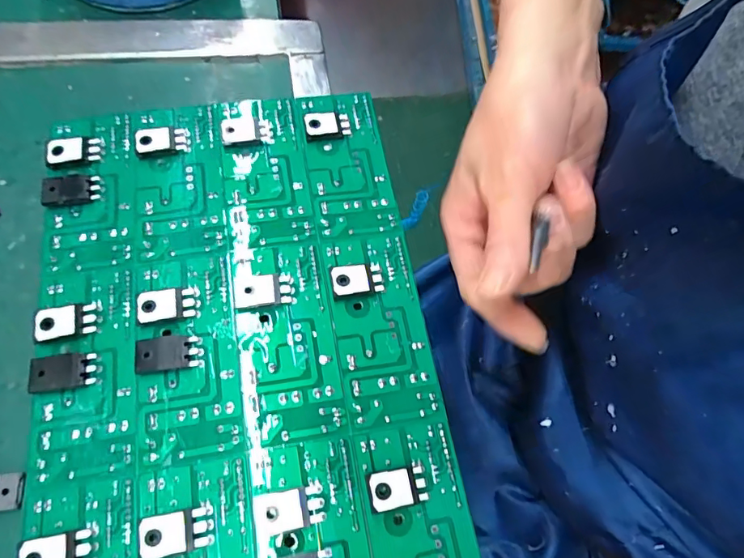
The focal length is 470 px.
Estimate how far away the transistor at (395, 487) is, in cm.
19.4
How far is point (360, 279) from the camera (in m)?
0.225
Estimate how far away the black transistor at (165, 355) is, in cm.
20.8
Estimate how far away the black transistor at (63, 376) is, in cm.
20.5
